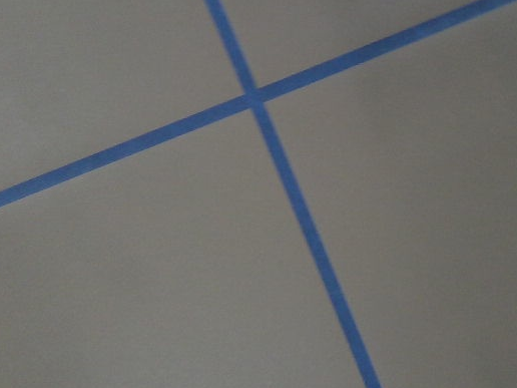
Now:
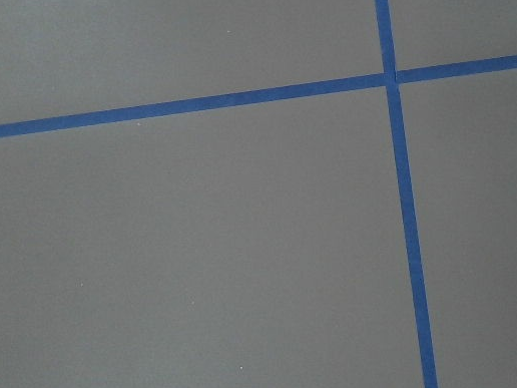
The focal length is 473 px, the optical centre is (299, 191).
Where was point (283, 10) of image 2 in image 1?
[119, 53]
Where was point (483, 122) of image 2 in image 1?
[364, 121]
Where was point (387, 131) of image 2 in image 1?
[264, 157]
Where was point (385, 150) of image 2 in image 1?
[267, 178]
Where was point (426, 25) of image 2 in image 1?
[277, 31]
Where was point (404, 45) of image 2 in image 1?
[259, 58]
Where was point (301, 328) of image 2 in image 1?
out of view
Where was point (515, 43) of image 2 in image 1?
[377, 27]
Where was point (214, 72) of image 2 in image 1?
[63, 139]
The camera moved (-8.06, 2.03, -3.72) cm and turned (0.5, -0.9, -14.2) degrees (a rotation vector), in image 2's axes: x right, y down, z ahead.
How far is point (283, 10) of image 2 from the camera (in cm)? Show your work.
Match in image 1: (119, 53)
Lens distortion: small
Corrected for the turn = (119, 53) rotated by (-0.5, 0.9, 14.2) degrees = (166, 19)
Shift in x = 166 − 283 = -117 px
Pixels from centre = 166 − 299 = -133 px
Depth = (focal length × move right − pixels from centre × move ahead) ÷ shift = (473 × (-8.06) − (-133) × (-3.72)) ÷ (-117) = (-3812.38 − 494.76) ÷ (-117) = -4307.14 ÷ (-117) = 36.8 cm
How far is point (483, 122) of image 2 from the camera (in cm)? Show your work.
Match in image 1: (364, 121)
Lens distortion: small
Corrected for the turn = (364, 121) rotated by (-0.5, 0.9, 14.2) degrees = (386, 144)
Shift in x = 386 − 483 = -97 px
Pixels from centre = 386 − 299 = 87 px
Depth = (focal length × move right − pixels from centre × move ahead) ÷ shift = (473 × (-8.06) − 87 × (-3.72)) ÷ (-97) = (-3812.38 − (-323.64)) ÷ (-97) = -3488.74 ÷ (-97) = 36.0 cm
